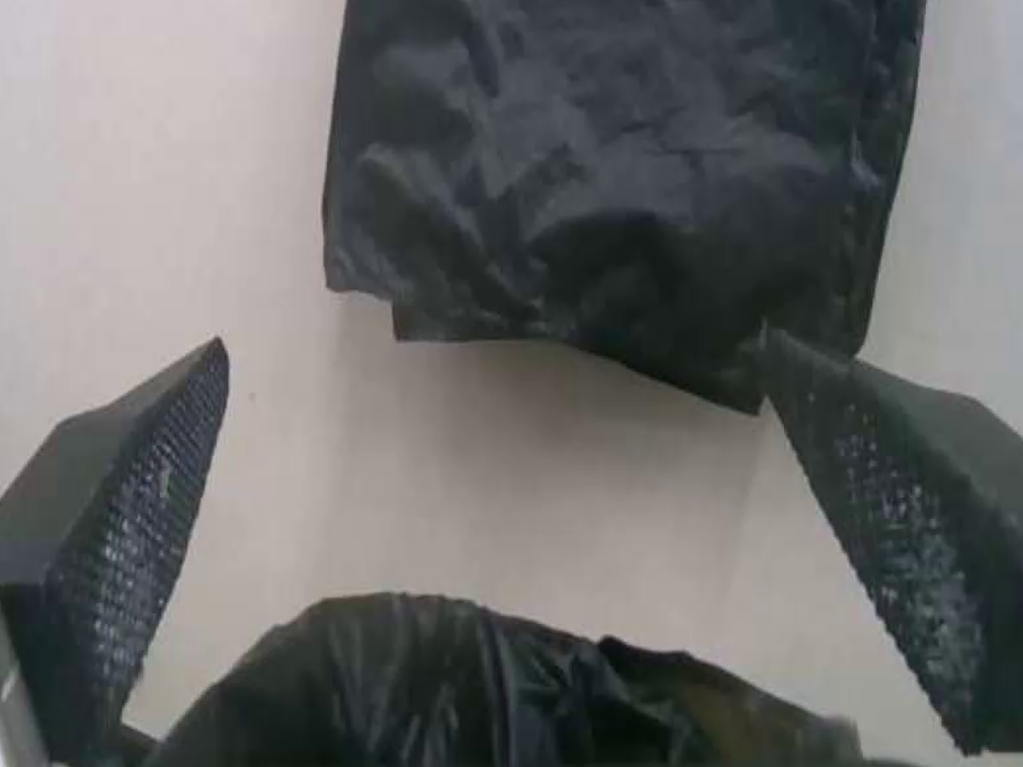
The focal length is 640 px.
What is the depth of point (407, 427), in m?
0.502
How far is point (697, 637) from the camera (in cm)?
44.9
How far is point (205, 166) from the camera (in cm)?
53.4
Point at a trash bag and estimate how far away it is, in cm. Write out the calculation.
Position in the image: (623, 108)
Endpoints: (338, 79), (904, 146)
Span in the image = sqrt((904 - 338)**2 + (146 - 79)**2) = 570 px
Physical span ~ 32.7 cm
Distance = focal length * physical span / span in the image = 640 * 32.7 / 570 = 36.7 cm
